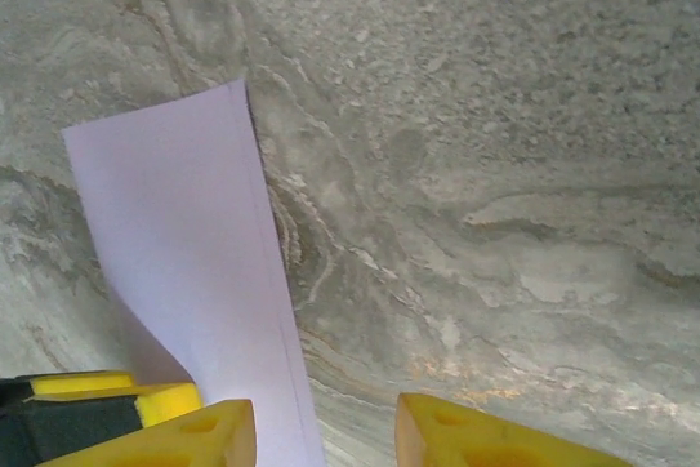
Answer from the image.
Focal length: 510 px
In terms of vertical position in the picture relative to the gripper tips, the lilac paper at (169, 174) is further up.
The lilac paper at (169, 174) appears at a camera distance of 7.9 inches.
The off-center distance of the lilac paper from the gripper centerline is 2.4 inches left.
